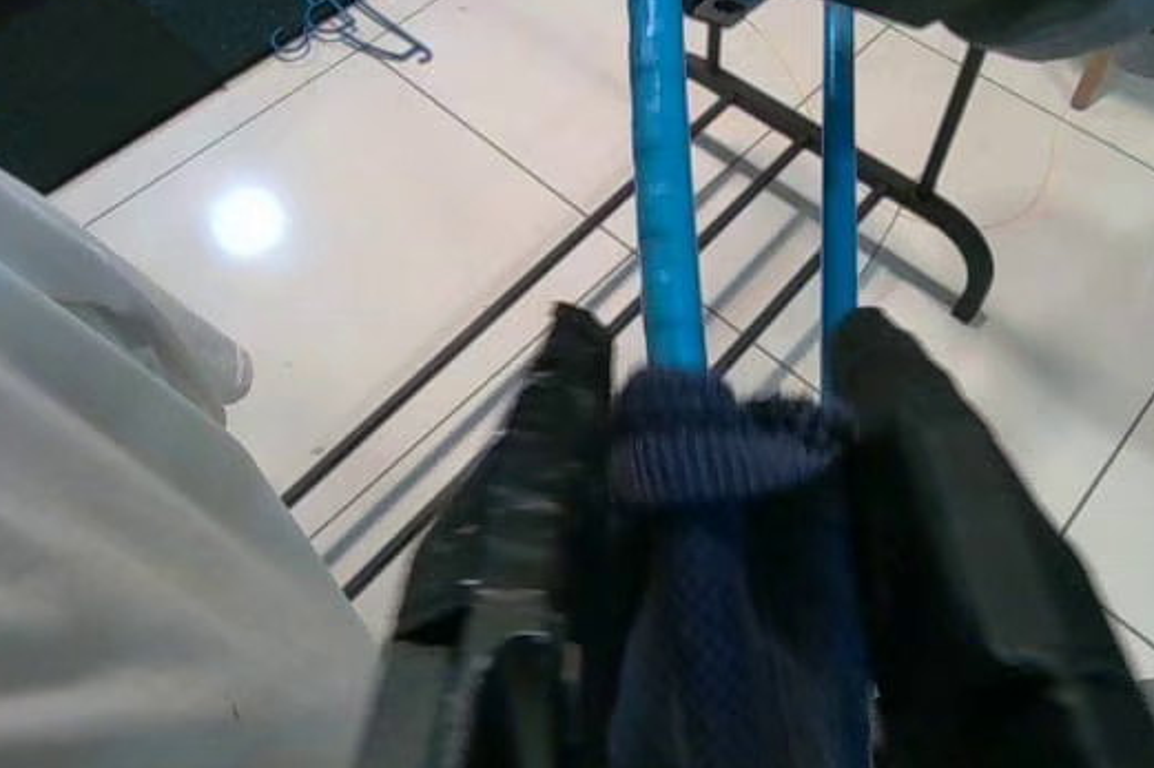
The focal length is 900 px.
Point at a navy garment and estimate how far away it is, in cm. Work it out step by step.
Pixel: (747, 658)
Edges: (647, 577), (851, 577)
Apparent size = 851 - 647 = 204 px
Actual size: about 1.7 cm
Depth = focal length * actual size / apparent size = 900 * 1.7 / 204 = 7.5 cm
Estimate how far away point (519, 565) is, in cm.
6.5
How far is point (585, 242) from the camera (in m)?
1.05
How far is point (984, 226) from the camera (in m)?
1.09
